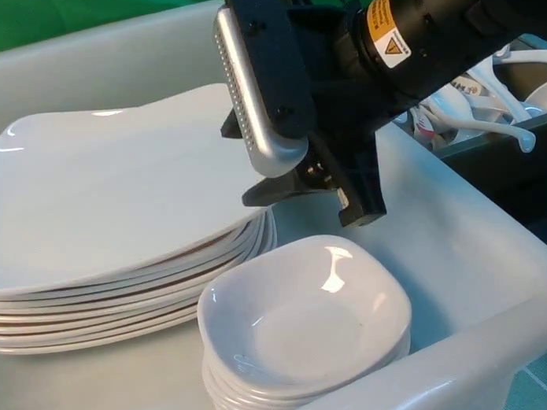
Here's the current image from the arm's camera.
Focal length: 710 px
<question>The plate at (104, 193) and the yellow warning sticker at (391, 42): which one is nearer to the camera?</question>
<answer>The yellow warning sticker, by the look of it.</answer>
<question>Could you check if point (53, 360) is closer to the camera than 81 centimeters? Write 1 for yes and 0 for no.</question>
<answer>1</answer>
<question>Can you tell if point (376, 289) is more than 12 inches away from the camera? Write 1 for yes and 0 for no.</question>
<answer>1</answer>
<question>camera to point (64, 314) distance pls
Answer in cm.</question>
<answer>Point (64, 314) sits about 52.5 centimeters away.</answer>
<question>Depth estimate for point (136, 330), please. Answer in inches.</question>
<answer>Depth: 21.4 inches.</answer>
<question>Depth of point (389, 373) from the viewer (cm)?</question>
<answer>Approximately 32.8 centimeters.</answer>
